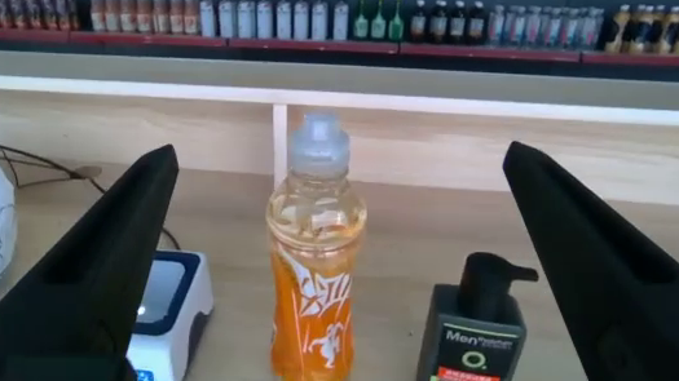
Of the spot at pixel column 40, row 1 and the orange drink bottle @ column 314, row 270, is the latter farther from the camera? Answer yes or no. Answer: No.
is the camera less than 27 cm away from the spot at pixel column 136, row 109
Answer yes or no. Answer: No.
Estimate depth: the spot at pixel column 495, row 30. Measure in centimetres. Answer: Roughly 187.5 cm from the viewpoint.
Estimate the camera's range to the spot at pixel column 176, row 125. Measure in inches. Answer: About 25.2 in from the camera.
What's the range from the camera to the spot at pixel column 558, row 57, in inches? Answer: 74.1 in from the camera.
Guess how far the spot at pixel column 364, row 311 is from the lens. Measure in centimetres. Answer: Depth: 41.4 cm.
